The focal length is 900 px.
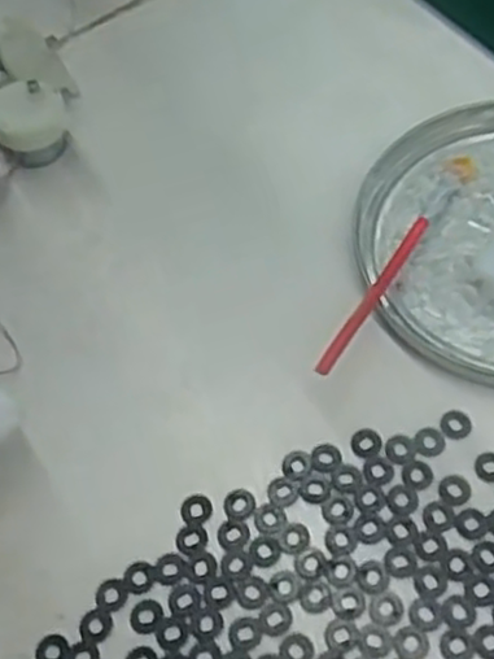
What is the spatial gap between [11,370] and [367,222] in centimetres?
15.1

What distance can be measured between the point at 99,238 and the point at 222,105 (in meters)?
0.08

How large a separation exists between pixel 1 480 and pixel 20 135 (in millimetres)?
146

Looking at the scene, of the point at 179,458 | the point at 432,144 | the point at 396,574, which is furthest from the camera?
the point at 432,144

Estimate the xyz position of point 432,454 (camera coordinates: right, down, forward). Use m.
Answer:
(0.064, 0.042, 0.308)

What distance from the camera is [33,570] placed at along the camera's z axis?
30.3 cm

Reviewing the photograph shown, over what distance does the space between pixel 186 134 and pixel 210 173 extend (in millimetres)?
24

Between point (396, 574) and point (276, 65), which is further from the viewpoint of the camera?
point (276, 65)

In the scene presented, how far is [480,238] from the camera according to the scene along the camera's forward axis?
35.4cm

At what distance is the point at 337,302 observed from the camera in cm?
34.8

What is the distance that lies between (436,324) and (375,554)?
0.296ft

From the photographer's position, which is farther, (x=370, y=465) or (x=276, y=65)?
(x=276, y=65)

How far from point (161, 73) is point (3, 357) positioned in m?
0.16

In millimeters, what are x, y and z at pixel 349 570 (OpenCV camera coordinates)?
(33, 77, 291)

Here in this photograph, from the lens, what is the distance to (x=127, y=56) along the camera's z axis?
1.404 feet

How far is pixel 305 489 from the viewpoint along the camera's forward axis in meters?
0.31

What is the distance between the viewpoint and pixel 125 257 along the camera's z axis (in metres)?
0.37

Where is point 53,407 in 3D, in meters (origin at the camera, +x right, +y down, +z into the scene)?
(-0.070, 0.028, 0.336)

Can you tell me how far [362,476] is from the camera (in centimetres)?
30.7

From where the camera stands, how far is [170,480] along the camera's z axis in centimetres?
31.6

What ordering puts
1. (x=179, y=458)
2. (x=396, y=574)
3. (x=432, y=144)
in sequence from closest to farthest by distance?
(x=396, y=574) → (x=179, y=458) → (x=432, y=144)

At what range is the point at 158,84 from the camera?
0.41 metres
